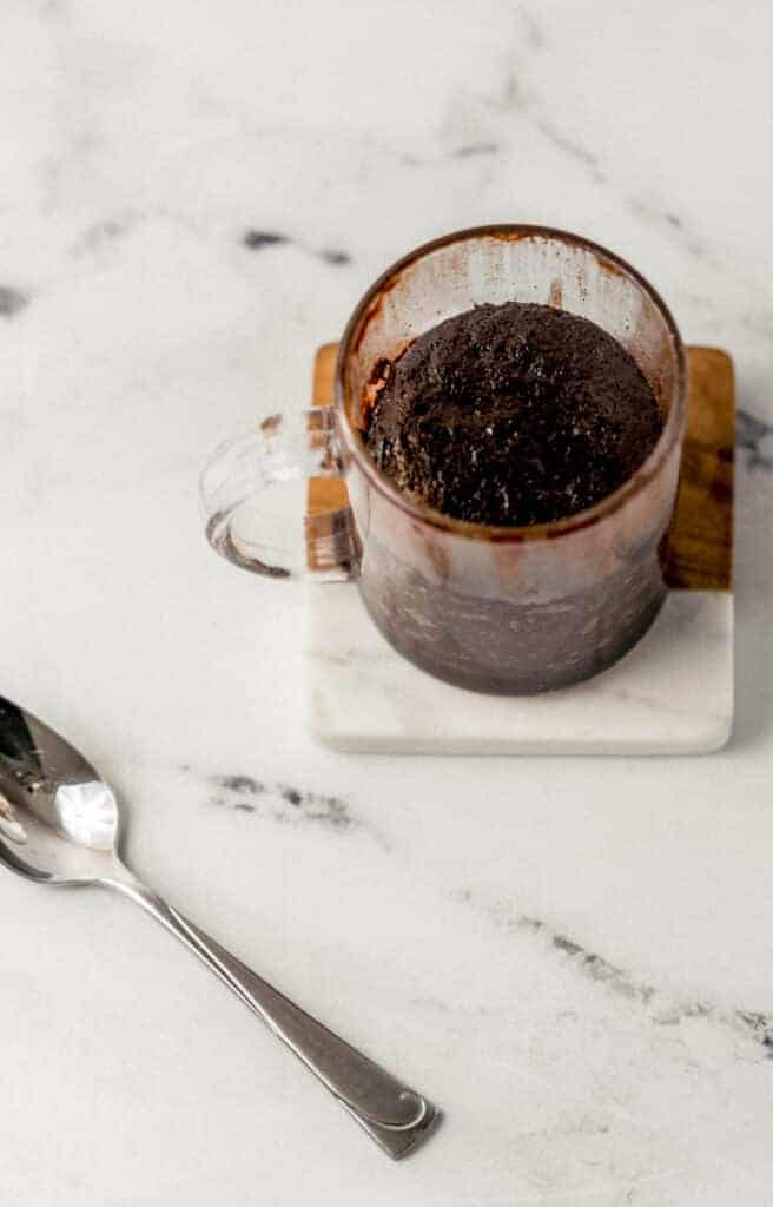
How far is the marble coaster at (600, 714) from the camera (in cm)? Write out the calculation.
Endpoints: (306, 550), (733, 550)
Real span ≈ 10.3 cm
Span in the image = 733 − 306 = 427 px
Focal length ≈ 3270 px
Depth = focal length × real span ÷ span in the image = 3270 × 10.3 ÷ 427 = 78.9 cm
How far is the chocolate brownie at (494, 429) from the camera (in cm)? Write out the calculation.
Endpoints: (363, 417), (663, 417)
Real span ≈ 6.8 cm
Span in the image = 663 − 363 = 300 px
Depth = focal length × real span ÷ span in the image = 3270 × 6.8 ÷ 300 = 74.1 cm
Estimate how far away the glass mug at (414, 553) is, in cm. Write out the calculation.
Endpoints: (203, 480), (679, 480)
Real span ≈ 11.0 cm
Span in the image = 679 − 203 = 476 px
Depth = focal length × real span ÷ span in the image = 3270 × 11.0 ÷ 476 = 75.6 cm
